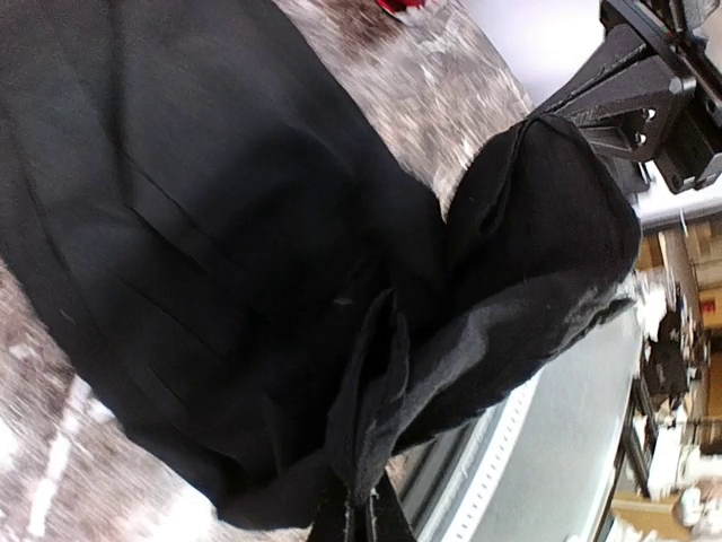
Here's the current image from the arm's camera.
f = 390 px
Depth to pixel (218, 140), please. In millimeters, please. around 216 millimeters
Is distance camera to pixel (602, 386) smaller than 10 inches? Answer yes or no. no
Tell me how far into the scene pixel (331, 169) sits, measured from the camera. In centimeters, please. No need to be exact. around 26 centimeters
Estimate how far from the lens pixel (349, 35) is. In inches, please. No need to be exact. around 12 inches
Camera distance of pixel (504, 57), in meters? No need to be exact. around 0.56 meters
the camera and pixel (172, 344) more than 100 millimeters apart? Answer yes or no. yes
